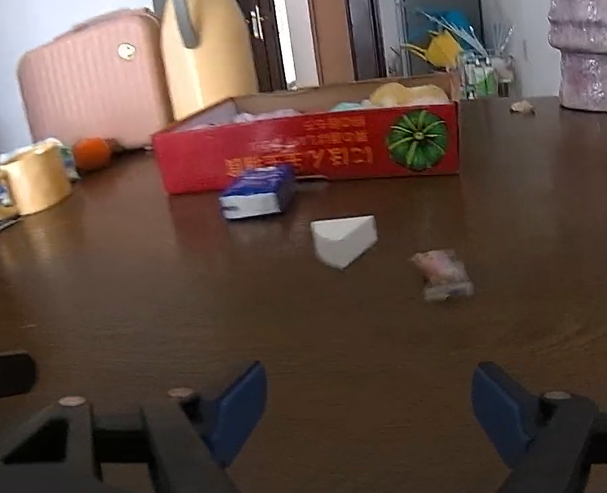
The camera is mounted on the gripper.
Question: Tell me how far it is between the spot at (206,225) and the spot at (35,273). (Unit: mm) Reply in plain English.
Answer: About 178 millimeters apart.

Question: Which is farther away in this picture, the spot at (380,112) or the spot at (351,396)? Reply in plain English.
Answer: It would be the spot at (380,112).

Question: In this photo, does the spot at (312,455) lie less than 90 millimeters from the point the shot was taken from? (Y/N)
Answer: N

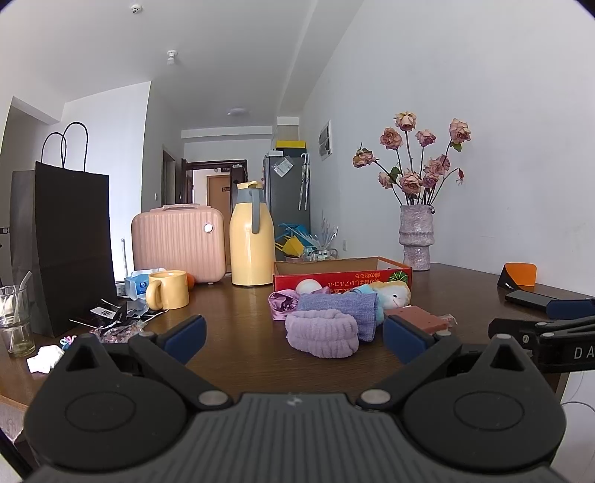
Question: Tell me how far it is between the spot at (476,332) and the spot at (234,314). (Unit: mm) Reply in plain English.
Answer: About 467 millimeters apart.

Question: Which is farther away in this picture, the spot at (353,114) or the spot at (234,314)? Reply in plain English.
Answer: It would be the spot at (353,114).

Question: In this photo, does the spot at (178,131) lie less than 2000 millimeters from the point the shot was taken from? (Y/N)
Answer: N

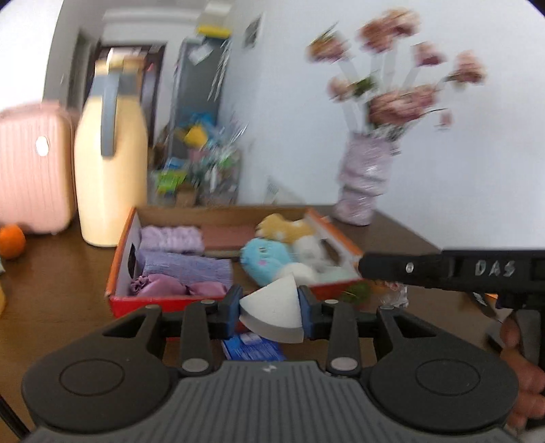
Question: Tell me how far it is between the spot at (389,328) and the spot at (215,61). (Unit: mm) Reply in plain English.
Answer: About 3173 millimeters apart.

Question: Which is farther away in this picture, the spot at (95,107) or the spot at (389,328)? Reply in plain English.
Answer: It would be the spot at (95,107).

Question: In this photo, does the spot at (215,137) lie less than 1000 millimeters from the point the shot was taken from? (Y/N)
Answer: N

